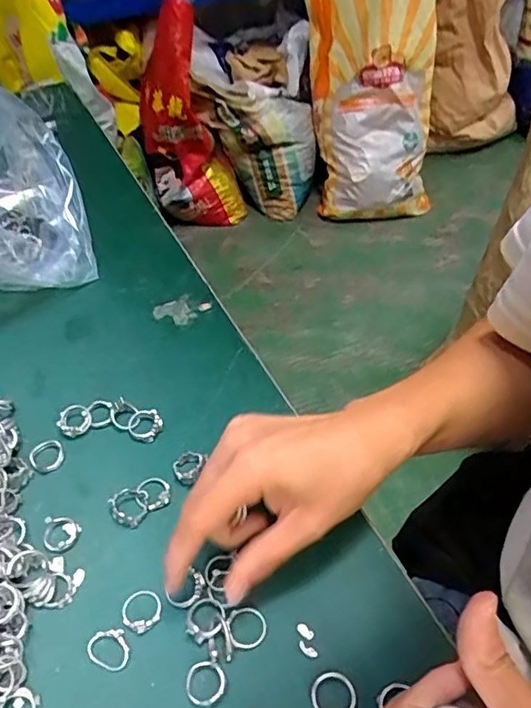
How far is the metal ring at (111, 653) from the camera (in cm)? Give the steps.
Endpoints: (112, 628), (112, 673)
Actual size ≈ 2.3 cm
Size in pixels = 673 - 628 = 45 px
Focal length ≈ 550 px
Distance = focal length × actual size / size in pixels = 550 × 2.3 / 45 = 28.1 cm
